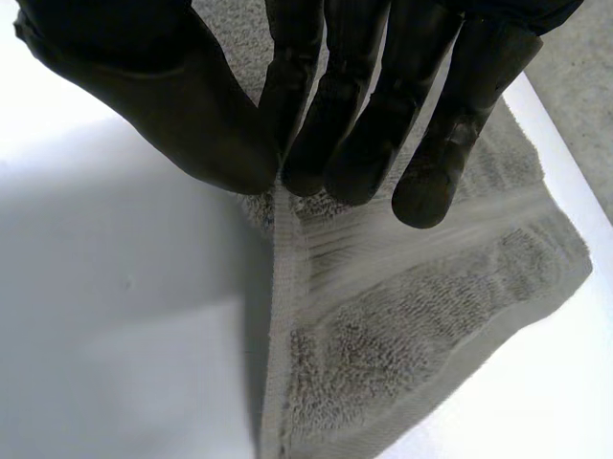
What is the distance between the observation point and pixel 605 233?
51.3cm

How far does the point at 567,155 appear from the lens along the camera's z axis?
54.7 centimetres

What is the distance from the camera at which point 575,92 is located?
54.2 centimetres

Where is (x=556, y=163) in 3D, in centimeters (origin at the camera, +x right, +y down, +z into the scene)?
(34.8, -8.6, 51.5)

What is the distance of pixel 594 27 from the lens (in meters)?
0.516

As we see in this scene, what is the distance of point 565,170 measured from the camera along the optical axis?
1.716ft

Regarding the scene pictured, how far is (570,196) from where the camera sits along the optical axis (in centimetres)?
50.0

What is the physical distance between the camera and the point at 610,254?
49.6 cm

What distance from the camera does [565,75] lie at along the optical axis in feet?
1.796

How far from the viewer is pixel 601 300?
41.5 cm
